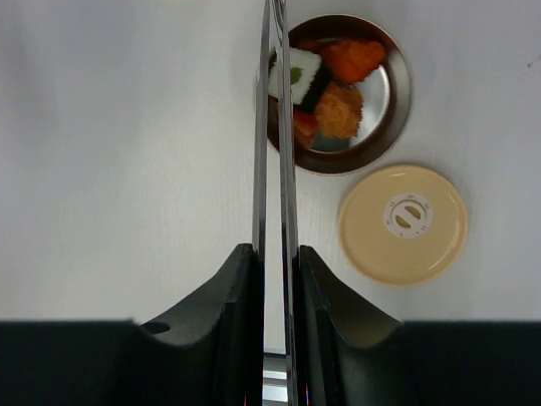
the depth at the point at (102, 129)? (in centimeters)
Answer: 37.2
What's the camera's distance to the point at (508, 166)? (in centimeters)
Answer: 33.8
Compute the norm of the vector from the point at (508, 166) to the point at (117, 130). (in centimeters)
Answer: 35.6
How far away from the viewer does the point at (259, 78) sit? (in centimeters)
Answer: 33.3
